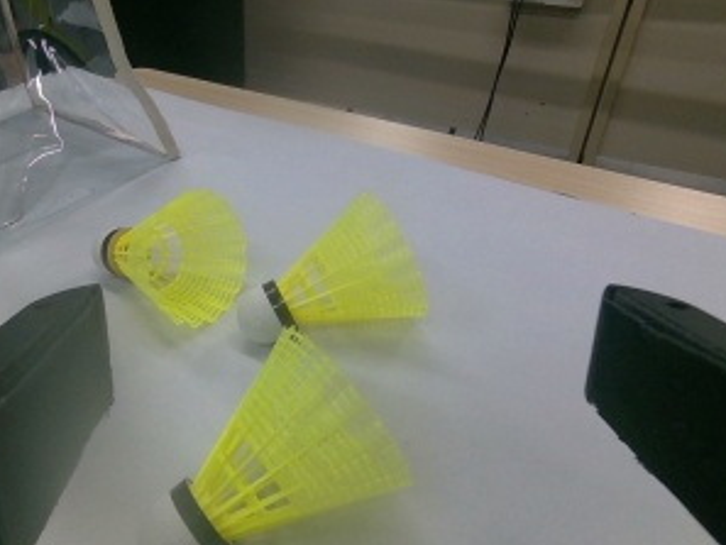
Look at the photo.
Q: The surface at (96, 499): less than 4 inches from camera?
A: no
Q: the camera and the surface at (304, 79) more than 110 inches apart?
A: no
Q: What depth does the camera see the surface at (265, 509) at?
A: approx. 6.2 inches
